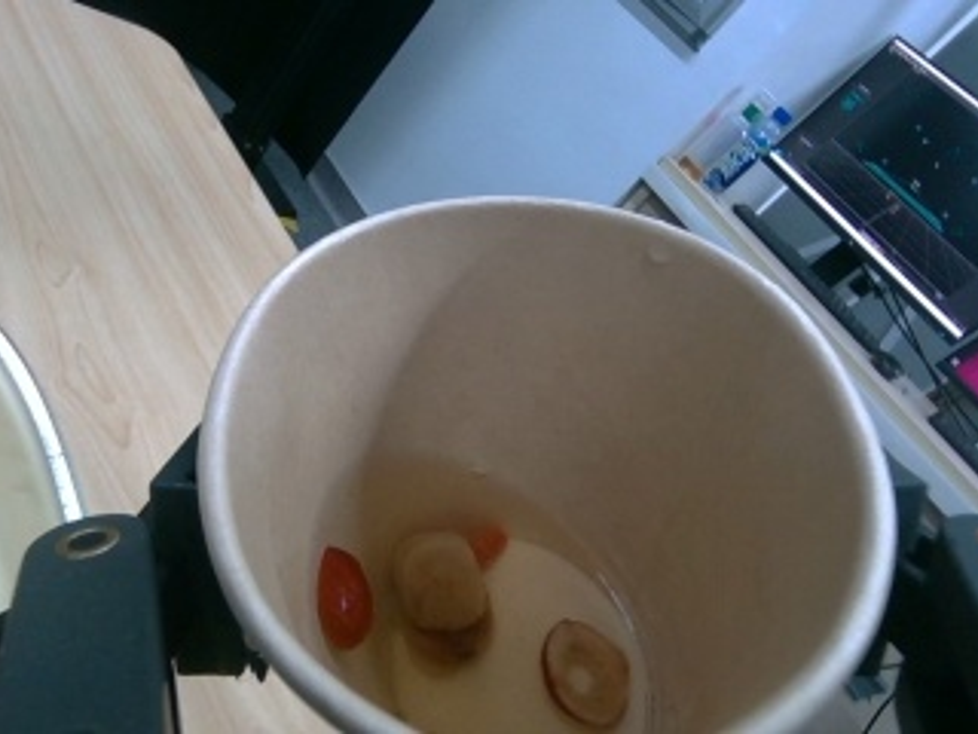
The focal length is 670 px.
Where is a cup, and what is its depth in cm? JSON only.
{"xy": [536, 460], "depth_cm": 12.7}
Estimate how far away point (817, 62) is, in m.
1.37
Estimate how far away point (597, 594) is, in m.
0.13
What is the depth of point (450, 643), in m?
0.11
